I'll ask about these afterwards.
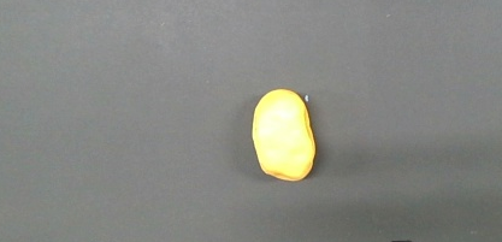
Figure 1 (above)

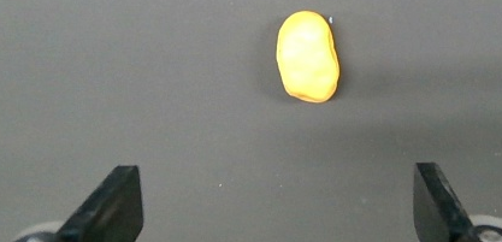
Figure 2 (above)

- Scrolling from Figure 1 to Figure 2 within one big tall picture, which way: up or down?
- Down
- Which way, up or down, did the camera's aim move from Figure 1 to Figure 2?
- Down
